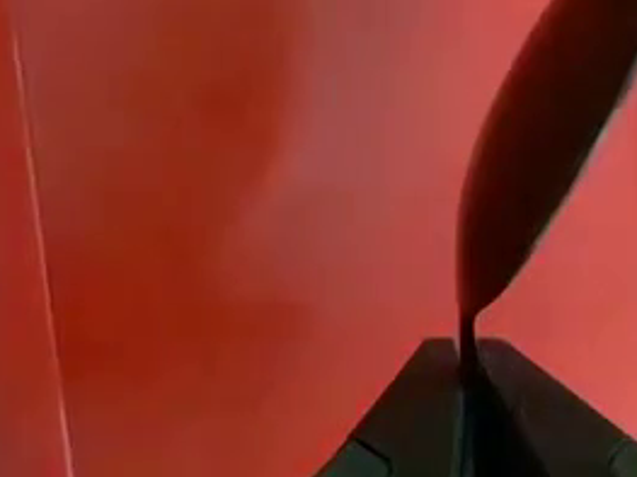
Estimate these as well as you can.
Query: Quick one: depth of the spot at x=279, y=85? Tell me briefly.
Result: The depth at the spot at x=279, y=85 is 0.127 m.
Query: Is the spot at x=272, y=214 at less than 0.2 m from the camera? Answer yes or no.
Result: Yes
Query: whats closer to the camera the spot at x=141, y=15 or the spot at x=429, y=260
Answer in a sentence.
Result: Of the spot at x=429, y=260 and the spot at x=141, y=15, the one nearer the lens is the spot at x=141, y=15.
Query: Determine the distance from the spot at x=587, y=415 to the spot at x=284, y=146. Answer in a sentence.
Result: As the crow flies, the spot at x=587, y=415 to the spot at x=284, y=146 is 0.069 m.
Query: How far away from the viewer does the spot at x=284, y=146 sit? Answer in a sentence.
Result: The image puts the spot at x=284, y=146 at a depth of 0.129 m.
